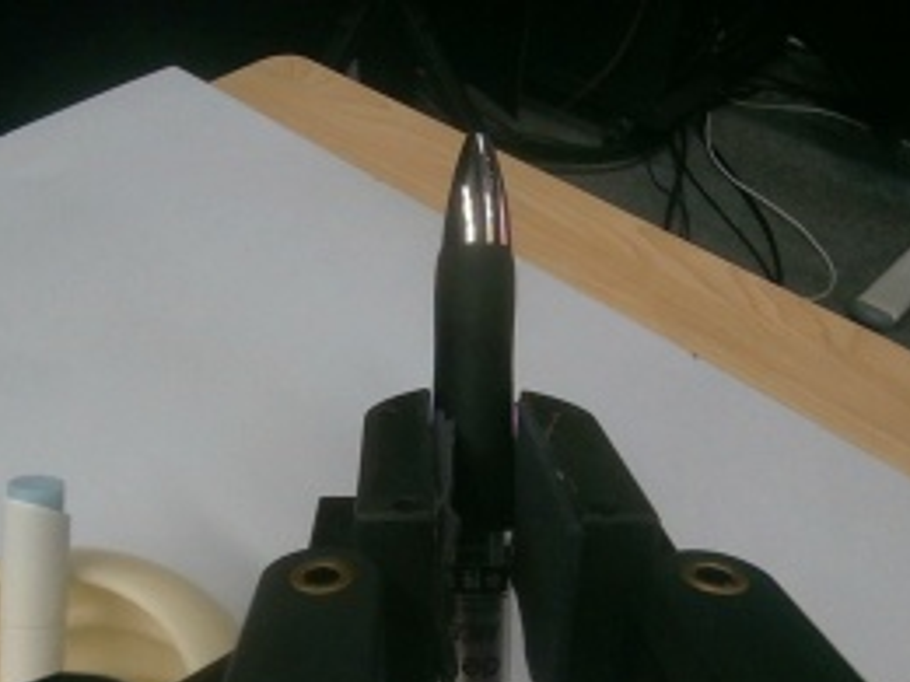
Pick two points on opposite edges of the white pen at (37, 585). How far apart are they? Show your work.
True size: about 1.1 cm
Opposite edges: (0, 585), (63, 586)
Size in the image = sqrt((63 - 0)^2 + (586 - 585)^2) = 63 px
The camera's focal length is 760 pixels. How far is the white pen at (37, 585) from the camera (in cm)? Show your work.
Distance = focal length * true size / size in the image = 760 * 1.1 / 63 = 13.3 cm
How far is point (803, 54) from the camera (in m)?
1.86
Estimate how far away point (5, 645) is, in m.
0.15
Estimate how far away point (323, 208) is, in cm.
40.8
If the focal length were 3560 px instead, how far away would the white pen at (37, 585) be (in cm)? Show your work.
Distance = focal length * true size / size in the image = 3560 * 1.1 / 63 = 62.2 cm
